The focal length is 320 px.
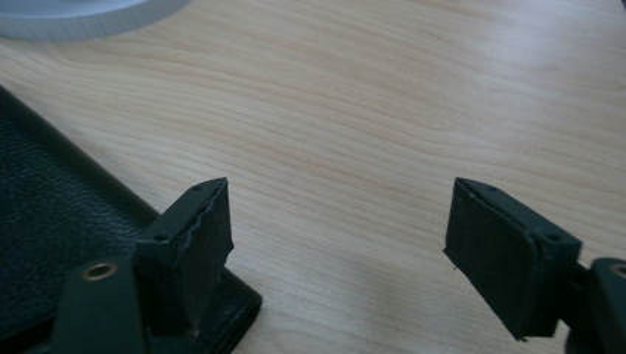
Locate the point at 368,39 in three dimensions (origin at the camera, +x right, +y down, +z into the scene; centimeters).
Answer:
(3.9, -9.5, 22.1)

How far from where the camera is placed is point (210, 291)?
7.9 cm

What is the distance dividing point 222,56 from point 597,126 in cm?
23.0

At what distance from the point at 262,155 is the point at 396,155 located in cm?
6.8

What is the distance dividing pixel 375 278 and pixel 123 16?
0.216 metres

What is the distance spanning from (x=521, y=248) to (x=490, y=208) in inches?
0.50

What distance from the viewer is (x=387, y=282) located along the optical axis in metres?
0.128

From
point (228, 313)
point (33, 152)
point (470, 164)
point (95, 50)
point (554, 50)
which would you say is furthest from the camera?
point (554, 50)

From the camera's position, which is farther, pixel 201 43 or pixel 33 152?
pixel 201 43

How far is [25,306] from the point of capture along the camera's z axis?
0.096 meters

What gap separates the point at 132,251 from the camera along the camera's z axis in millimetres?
108

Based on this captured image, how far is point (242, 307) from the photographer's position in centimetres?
10.3

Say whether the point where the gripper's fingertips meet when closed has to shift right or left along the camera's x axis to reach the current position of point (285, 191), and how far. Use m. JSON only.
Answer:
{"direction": "left", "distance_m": 0.021}

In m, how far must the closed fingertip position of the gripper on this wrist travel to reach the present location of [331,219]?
0.032

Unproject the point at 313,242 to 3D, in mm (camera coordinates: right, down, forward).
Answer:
(1, 28, 136)

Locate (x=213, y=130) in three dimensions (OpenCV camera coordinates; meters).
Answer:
(-0.051, -0.024, 0.166)

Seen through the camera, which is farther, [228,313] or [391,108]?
[391,108]

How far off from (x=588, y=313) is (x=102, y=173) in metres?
0.157

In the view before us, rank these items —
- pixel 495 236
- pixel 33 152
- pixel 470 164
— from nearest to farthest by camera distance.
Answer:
pixel 495 236, pixel 33 152, pixel 470 164

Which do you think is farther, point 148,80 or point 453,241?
point 148,80

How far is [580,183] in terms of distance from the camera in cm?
16.3

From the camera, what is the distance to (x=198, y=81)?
0.186 m

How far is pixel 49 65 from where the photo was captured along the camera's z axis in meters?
0.185

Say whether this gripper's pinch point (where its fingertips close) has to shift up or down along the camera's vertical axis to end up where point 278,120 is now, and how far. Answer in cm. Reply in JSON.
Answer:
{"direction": "up", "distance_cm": 3.7}

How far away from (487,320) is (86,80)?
0.232 metres

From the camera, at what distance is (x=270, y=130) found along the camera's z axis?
169 mm

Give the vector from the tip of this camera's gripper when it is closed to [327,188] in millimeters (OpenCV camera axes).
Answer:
(-2, -1, 39)
